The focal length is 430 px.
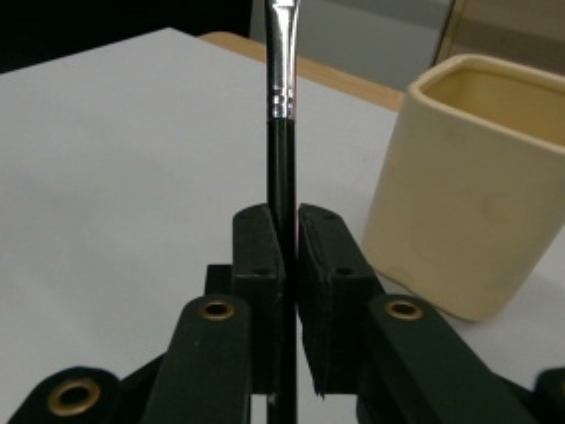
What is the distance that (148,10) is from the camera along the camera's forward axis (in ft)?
4.07

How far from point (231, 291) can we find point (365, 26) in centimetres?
156.1

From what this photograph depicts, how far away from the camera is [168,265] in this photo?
249 millimetres

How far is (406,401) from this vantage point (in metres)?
0.06

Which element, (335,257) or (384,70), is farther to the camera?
(384,70)

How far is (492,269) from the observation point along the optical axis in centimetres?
20.6

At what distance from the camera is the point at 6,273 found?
0.23 meters

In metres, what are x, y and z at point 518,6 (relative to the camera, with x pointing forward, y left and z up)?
(1.235, -0.640, 0.560)

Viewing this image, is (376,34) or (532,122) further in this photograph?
(376,34)

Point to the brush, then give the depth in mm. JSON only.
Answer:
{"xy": [281, 126], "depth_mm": 93}

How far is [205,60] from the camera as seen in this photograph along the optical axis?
0.49 m

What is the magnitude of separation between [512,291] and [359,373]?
0.572 feet

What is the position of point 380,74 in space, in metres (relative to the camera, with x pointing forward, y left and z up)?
(1.539, -0.339, 0.477)

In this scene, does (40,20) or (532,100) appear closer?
(532,100)

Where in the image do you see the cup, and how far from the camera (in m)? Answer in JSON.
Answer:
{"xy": [492, 180], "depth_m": 0.185}

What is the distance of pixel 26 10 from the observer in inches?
38.30

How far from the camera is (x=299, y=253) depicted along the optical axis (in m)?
0.09

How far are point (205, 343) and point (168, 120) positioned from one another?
1.145 feet
